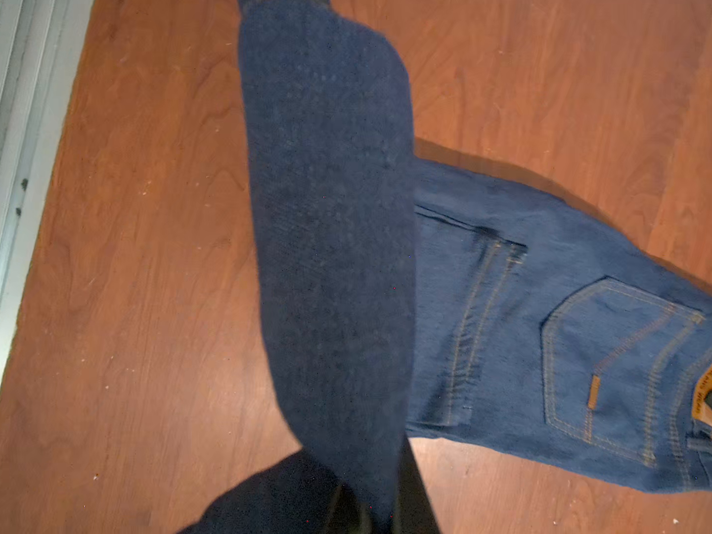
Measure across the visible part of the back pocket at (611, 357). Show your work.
True size ≈ 15.2 cm
Edge pixels: (584, 441), (635, 287)
Apparent size = sqrt((635 - 584)^2 + (441 - 287)^2) = 162 px
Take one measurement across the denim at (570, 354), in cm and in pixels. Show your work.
True size ≈ 22.6 cm
Edge pixels: (545, 462), (602, 223)
Apparent size = sqrt((602 - 545)^2 + (462 - 223)^2) = 246 px
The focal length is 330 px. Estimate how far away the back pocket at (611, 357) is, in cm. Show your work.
Depth = focal length * true size / apparent size = 330 * 15.2 / 162 = 31.0 cm
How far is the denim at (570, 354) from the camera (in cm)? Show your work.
Depth = focal length * true size / apparent size = 330 * 22.6 / 246 = 30.3 cm
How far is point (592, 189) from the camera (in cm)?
33.2
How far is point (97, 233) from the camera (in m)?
0.240
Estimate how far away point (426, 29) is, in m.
0.279
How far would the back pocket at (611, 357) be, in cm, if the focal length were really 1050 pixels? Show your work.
Depth = focal length * true size / apparent size = 1050 * 15.2 / 162 = 98.5 cm
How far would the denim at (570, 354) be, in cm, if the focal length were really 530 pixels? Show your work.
Depth = focal length * true size / apparent size = 530 * 22.6 / 246 = 48.7 cm
